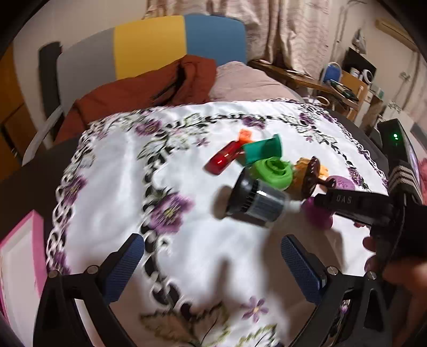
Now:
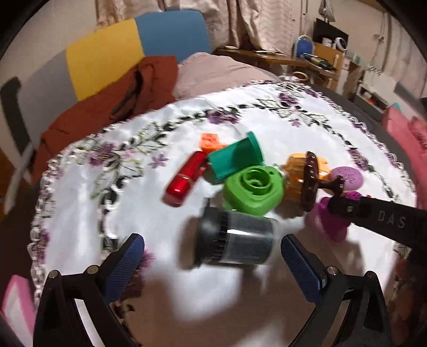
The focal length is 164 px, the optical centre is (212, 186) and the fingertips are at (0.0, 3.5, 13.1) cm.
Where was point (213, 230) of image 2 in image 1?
[248, 189]
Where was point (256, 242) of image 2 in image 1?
[273, 204]
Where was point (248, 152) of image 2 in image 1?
[272, 148]
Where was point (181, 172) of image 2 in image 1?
[221, 151]
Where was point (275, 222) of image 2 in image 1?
[285, 196]
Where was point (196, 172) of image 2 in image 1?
[232, 155]
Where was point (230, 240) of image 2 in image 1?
[256, 199]
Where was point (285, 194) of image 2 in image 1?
[292, 181]
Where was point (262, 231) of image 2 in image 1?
[278, 197]
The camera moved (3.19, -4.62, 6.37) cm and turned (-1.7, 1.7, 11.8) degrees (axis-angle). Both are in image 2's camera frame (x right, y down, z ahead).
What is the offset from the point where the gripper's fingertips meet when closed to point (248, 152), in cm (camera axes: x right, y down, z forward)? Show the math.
In image 1: (272, 148)
Lens distortion: too large to triangulate
Depth ≈ 16.9 cm
Right of the camera = (x − centre x) × depth / focal length = (248 − 212) × 16.9 / 164 = 3.7 cm
Down from the camera = (y − centre y) × depth / focal length = (152 − 186) × 16.9 / 164 = -3.5 cm
Offset = (right, down, depth) − fingertips = (3.7, -3.5, 16.9) − (0.0, 3.5, 13.1) = (3.7, -7.0, 3.8) cm
Is that point where the fingertips would close? no
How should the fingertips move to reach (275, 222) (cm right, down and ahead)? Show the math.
In image 1: (285, 196)
Lens distortion: too large to triangulate
Depth ≈ 12.8 cm
Right of the camera ≈ 5.3 cm
Down from the camera ≈ 3.0 cm
Offset = (right, down, depth) − fingertips = (5.3, 3.0, 12.8) − (0.0, 3.5, 13.1) = (5.3, -0.5, -0.3) cm
Is that point where the fingertips would close? no
